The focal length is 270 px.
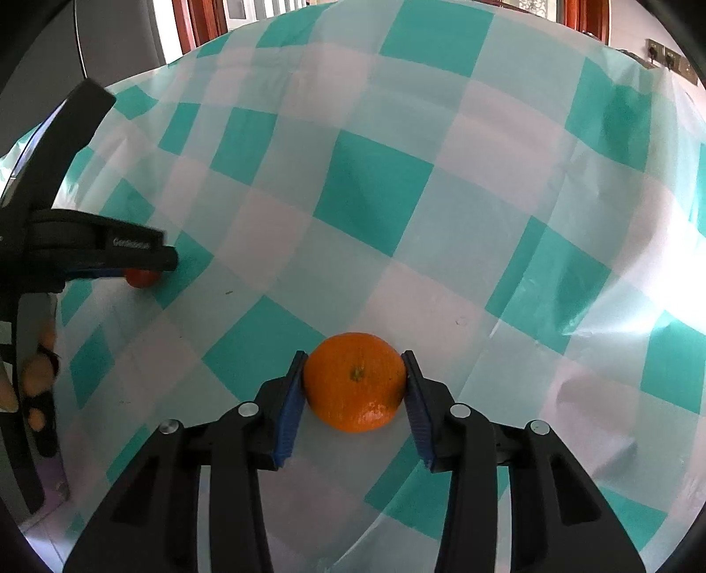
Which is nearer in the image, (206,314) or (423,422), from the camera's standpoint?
(423,422)

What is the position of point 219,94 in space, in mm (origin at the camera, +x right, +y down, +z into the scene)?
(-121, -176, 173)

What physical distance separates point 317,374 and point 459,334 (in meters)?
0.080

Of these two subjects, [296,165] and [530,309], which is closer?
[530,309]

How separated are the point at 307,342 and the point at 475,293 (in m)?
0.095

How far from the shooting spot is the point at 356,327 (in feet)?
0.468

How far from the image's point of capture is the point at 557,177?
103mm

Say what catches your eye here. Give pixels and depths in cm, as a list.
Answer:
- round orange mandarin [354, 381]: 9.3 cm
- teal-and-white checked plastic tablecloth [375, 198]: 14.7 cm

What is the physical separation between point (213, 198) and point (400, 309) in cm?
16.9

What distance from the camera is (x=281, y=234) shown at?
0.559ft

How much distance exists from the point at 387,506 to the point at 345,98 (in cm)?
21.5

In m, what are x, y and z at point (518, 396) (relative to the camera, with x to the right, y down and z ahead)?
(0.083, 0.053, 0.112)

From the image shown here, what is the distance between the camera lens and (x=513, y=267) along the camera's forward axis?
5.00 inches

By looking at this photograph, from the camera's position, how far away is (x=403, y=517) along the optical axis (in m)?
0.085

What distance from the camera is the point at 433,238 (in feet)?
0.463

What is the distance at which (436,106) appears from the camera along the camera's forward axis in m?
0.117

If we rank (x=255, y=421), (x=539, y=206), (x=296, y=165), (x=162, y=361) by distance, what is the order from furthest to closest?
(x=296, y=165) → (x=162, y=361) → (x=539, y=206) → (x=255, y=421)

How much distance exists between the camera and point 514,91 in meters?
0.095
